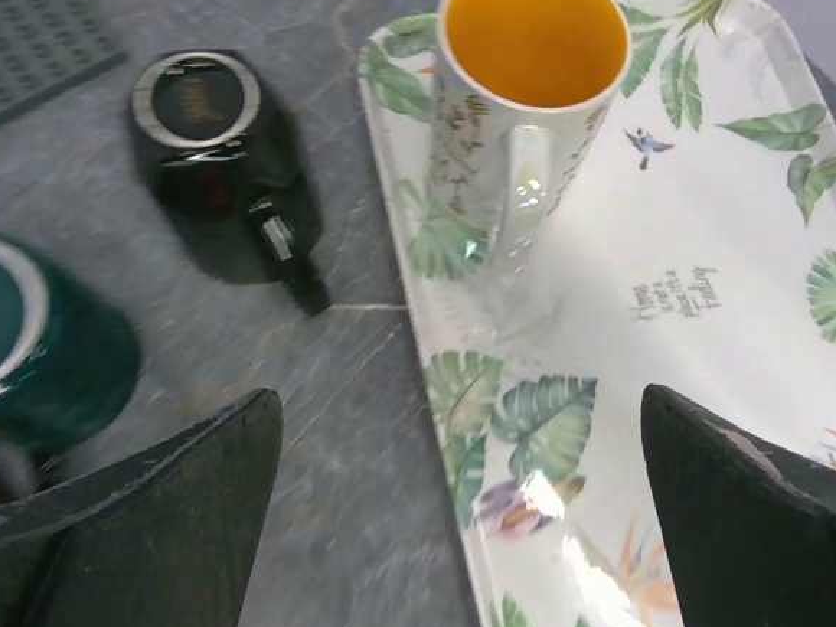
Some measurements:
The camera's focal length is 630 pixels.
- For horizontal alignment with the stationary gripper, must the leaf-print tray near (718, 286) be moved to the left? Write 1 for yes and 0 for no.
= 1
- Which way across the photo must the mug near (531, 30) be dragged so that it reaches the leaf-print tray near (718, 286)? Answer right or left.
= right
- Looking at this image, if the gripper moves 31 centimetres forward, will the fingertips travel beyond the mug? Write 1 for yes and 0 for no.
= 1
